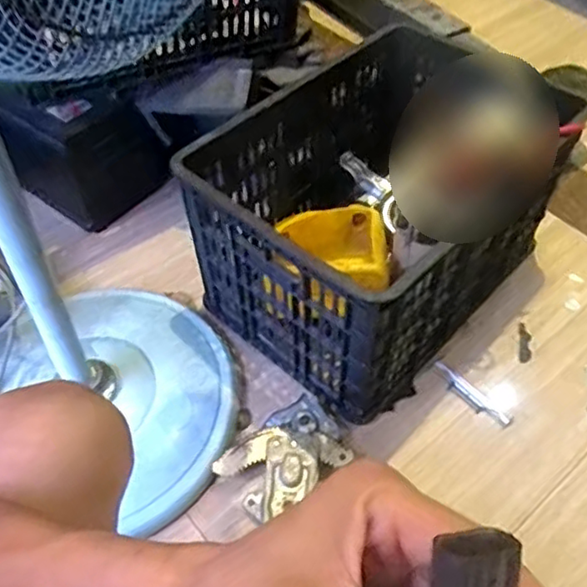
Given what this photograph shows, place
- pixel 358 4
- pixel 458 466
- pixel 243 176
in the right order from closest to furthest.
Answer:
pixel 458 466, pixel 243 176, pixel 358 4

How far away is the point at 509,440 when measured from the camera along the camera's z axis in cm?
81.2

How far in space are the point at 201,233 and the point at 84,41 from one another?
42.4 cm

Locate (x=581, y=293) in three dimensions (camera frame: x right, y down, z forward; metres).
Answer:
(0.448, 0.001, 0.963)

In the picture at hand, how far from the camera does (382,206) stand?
1.011 m

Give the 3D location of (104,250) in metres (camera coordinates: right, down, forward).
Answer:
(-0.321, -0.073, 1.052)

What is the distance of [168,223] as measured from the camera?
1.089m

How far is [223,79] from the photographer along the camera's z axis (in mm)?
929

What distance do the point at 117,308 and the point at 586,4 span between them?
1.358m

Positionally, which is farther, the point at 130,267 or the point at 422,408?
the point at 130,267

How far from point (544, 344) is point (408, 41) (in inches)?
19.93

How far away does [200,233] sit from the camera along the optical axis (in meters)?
0.817

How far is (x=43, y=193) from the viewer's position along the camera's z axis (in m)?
1.008

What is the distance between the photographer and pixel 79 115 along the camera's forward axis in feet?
2.957

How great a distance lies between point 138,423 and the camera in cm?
80.4

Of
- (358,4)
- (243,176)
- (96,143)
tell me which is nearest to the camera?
(243,176)

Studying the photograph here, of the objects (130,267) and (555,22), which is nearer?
(130,267)

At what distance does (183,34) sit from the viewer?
0.928m

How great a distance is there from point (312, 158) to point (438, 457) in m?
0.491

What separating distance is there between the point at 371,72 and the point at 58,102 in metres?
0.462

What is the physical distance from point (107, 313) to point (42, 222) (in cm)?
26.0

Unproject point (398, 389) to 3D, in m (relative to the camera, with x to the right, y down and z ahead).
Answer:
(0.145, 0.133, 0.854)

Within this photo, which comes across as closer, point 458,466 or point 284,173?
point 458,466
